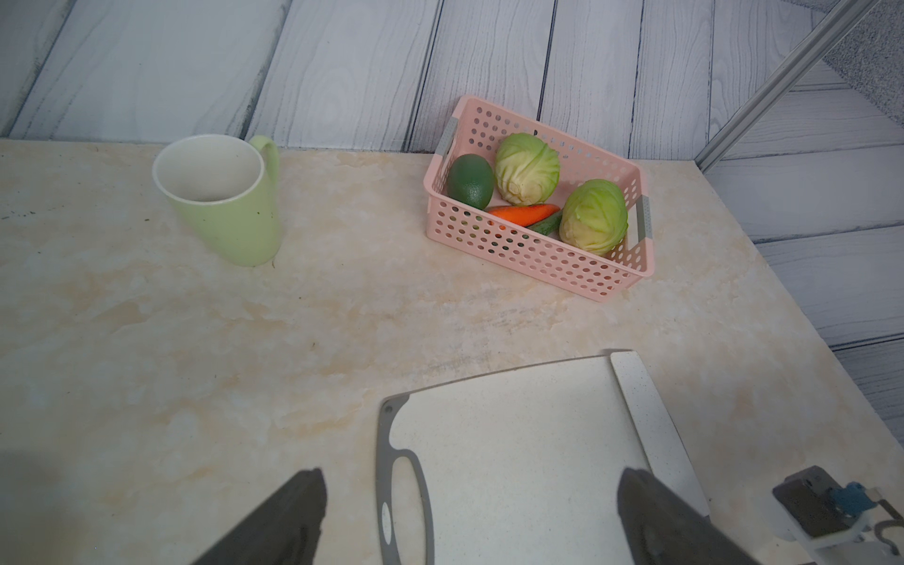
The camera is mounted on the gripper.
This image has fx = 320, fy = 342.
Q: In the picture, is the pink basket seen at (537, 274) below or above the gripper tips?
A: Above.
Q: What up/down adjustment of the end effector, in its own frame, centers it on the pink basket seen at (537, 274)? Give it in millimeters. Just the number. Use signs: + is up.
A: -77
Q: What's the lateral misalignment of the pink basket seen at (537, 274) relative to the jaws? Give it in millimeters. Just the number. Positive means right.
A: +102
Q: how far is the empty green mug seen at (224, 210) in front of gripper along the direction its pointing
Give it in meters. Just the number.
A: 0.205
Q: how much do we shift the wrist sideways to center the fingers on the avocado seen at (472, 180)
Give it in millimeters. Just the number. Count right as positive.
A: +15
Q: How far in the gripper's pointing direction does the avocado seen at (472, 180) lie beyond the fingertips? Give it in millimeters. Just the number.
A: 357
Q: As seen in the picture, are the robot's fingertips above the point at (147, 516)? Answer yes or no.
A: Yes.
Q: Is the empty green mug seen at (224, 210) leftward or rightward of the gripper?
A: left
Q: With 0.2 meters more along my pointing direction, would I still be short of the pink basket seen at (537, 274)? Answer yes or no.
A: Yes.
